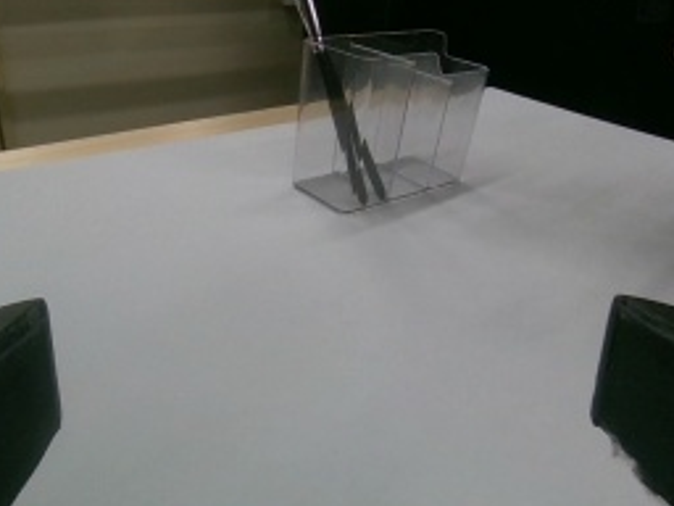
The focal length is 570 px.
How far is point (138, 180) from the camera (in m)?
0.40
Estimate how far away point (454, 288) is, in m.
0.31
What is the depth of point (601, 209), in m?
0.41
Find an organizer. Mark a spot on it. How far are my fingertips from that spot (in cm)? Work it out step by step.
Where the fingertips would meet: pixel (318, 320), depth ≈ 11.4 cm
Organizer: pixel (390, 96), depth ≈ 34.7 cm
Ahead = object depth − fingertip depth = 34.7 − 11.4 = 23.3 cm
Right of the fingertips ≈ 6.4 cm
Down from the fingertips ≈ -12.1 cm
Total distance = √(ahead² + right² + down²) = √(23.3² + 6.4² + (-12.1)²) = 27.0 cm
